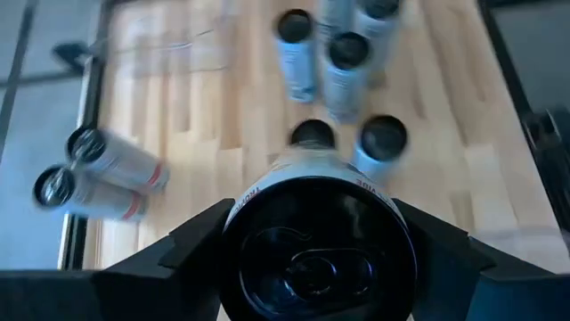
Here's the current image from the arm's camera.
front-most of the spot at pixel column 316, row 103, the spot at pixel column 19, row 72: the spot at pixel column 316, row 103
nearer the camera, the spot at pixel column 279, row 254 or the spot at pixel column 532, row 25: the spot at pixel column 279, row 254
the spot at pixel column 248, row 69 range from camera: 54.0 centimetres
